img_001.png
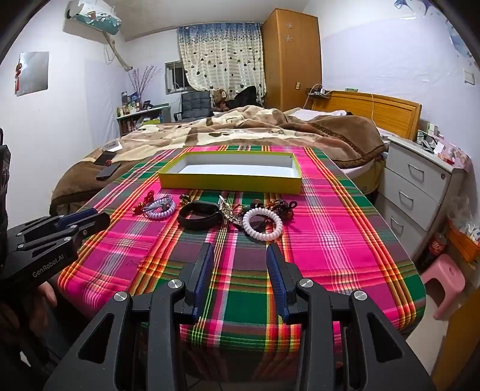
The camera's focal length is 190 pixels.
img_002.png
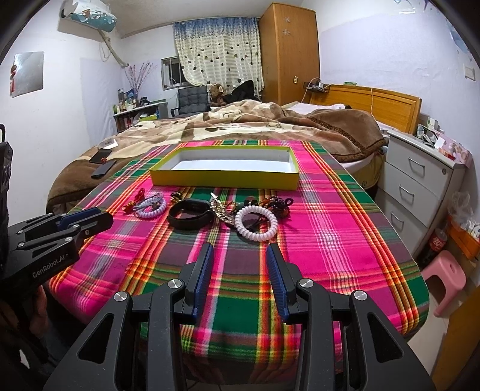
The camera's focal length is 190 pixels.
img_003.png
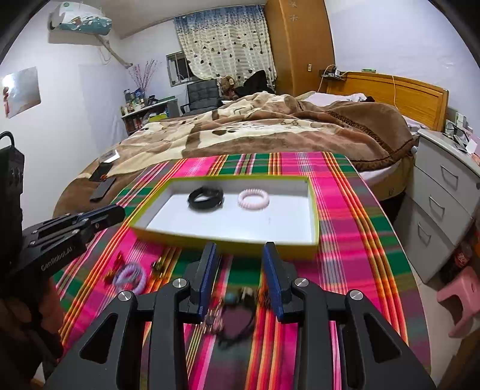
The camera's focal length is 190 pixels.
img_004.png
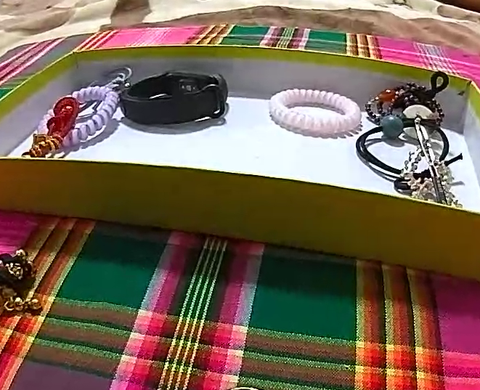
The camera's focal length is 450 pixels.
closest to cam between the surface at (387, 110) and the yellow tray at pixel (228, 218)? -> The yellow tray at pixel (228, 218).
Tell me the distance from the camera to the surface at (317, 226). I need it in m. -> Around 0.17 m.
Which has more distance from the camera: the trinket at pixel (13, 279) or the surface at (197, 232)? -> The surface at (197, 232).
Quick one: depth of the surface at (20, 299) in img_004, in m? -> Around 0.16 m.
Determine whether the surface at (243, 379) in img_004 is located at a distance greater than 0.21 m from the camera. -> No.
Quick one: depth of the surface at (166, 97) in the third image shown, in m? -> Around 2.32 m.
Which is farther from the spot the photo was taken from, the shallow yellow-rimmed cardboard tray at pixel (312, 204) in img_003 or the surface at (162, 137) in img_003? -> The surface at (162, 137) in img_003.
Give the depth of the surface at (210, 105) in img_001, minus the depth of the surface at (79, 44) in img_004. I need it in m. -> 2.02 m.
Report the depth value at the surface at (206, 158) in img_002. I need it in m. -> Around 0.45 m.
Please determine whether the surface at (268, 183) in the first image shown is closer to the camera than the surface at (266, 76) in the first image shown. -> Yes.
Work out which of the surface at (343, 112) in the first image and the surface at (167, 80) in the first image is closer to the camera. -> The surface at (343, 112) in the first image.
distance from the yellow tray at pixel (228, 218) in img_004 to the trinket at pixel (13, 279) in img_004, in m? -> Around 0.09 m.
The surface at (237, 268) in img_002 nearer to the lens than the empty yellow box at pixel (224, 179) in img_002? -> Yes.
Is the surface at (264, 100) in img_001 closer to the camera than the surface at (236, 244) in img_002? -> No.
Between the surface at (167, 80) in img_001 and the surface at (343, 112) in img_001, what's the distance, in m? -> Around 2.55 m.
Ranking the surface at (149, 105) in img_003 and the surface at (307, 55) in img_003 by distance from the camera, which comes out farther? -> The surface at (149, 105) in img_003.
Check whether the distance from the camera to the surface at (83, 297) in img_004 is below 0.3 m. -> Yes.
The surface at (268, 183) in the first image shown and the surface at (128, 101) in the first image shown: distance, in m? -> Around 2.97 m.
